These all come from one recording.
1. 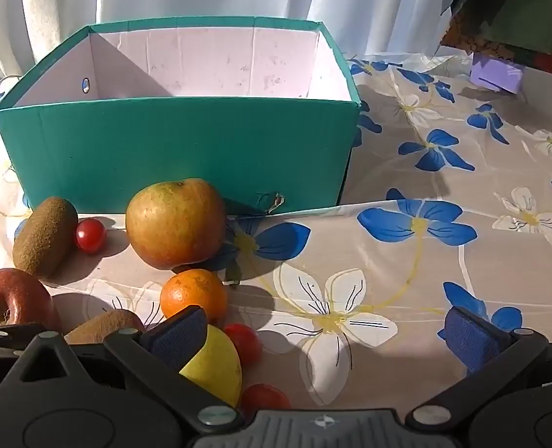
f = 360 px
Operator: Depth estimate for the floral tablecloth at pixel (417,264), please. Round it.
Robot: I'd say 11 inches.
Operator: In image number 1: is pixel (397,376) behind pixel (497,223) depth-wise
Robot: no
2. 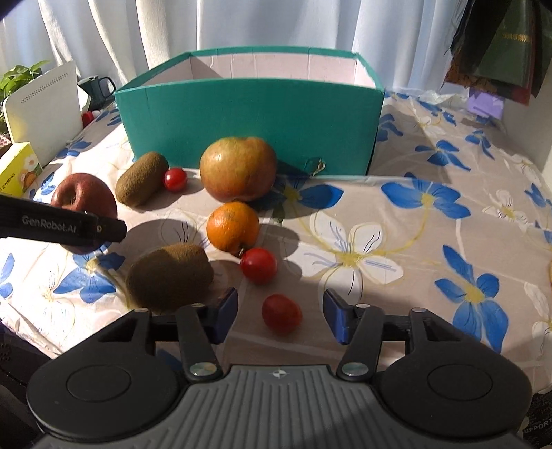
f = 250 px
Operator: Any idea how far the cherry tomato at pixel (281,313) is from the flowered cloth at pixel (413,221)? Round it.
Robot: It's about 6 inches.
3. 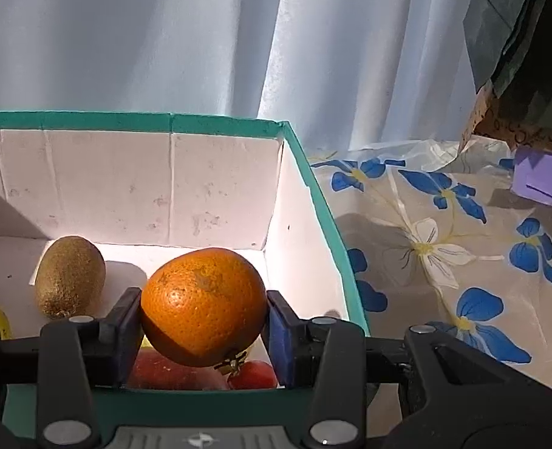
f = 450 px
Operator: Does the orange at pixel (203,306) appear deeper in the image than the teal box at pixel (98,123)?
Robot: no
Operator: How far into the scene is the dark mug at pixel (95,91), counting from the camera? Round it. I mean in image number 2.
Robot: 18 inches.
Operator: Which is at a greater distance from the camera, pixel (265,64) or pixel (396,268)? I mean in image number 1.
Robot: Pixel (265,64), I'd say.
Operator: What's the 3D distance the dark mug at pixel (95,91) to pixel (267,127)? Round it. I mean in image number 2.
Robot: It comes to 23 inches.
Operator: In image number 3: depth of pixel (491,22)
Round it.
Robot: Somewhere near 12 inches.
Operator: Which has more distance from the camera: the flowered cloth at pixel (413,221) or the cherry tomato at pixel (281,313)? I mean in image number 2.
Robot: The flowered cloth.
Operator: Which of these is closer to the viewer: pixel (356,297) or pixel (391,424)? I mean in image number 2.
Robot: Pixel (391,424) is in front.
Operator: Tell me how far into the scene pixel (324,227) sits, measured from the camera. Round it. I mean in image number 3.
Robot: Pixel (324,227) sits about 8 inches away.
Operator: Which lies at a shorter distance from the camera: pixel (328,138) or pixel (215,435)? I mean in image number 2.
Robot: Looks like pixel (215,435).
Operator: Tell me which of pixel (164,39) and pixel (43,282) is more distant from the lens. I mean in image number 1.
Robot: My answer is pixel (164,39).
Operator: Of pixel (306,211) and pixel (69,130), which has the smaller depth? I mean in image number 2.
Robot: Pixel (306,211) is the nearer one.
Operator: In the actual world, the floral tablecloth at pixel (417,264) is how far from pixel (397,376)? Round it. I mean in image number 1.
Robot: It's about 4 inches.
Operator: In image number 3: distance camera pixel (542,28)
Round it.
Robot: Roughly 11 inches.
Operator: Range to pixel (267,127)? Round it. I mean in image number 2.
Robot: About 9 inches.
